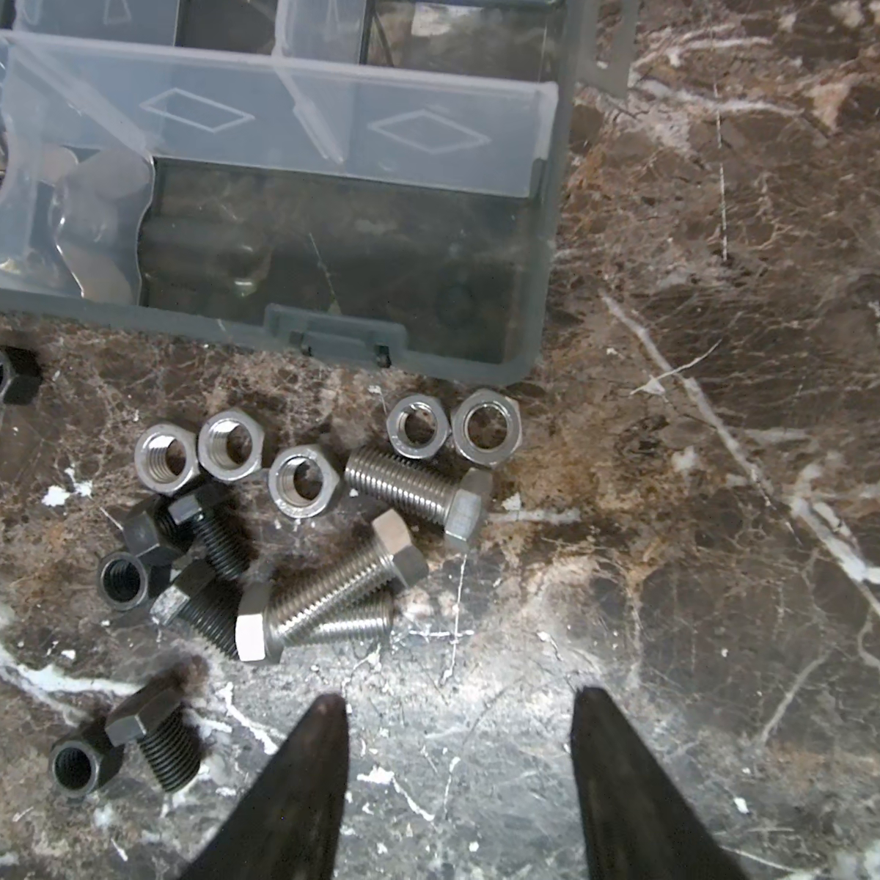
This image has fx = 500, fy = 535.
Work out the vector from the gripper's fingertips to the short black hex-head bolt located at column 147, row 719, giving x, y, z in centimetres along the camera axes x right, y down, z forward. (-10.7, 4.0, 7.5)
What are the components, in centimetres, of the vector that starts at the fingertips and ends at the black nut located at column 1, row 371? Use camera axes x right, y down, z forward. (-17.7, -7.4, 9.6)
